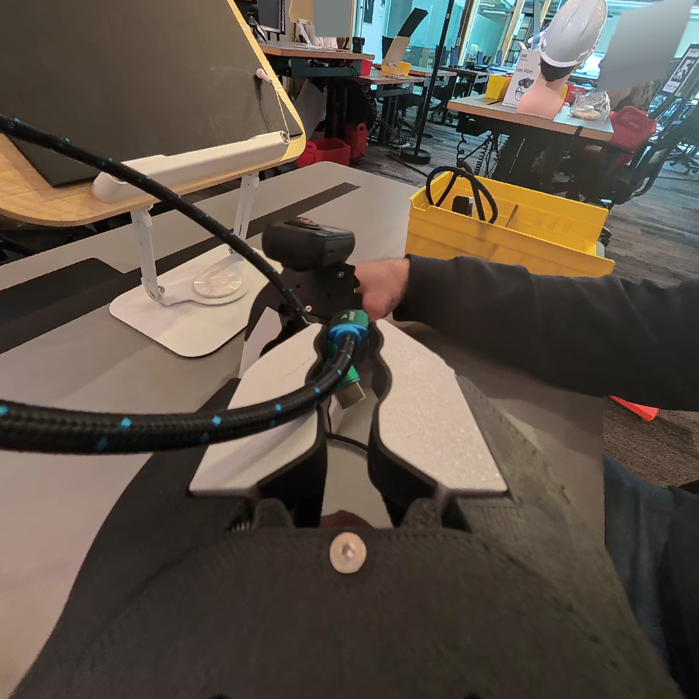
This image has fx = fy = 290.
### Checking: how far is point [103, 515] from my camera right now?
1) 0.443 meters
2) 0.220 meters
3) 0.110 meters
2

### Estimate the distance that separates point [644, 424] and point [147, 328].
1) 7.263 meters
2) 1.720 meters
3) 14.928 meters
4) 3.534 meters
2

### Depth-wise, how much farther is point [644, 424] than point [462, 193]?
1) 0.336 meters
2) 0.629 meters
2

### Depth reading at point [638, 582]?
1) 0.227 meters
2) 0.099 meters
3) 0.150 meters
1

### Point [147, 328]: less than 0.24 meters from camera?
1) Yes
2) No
2

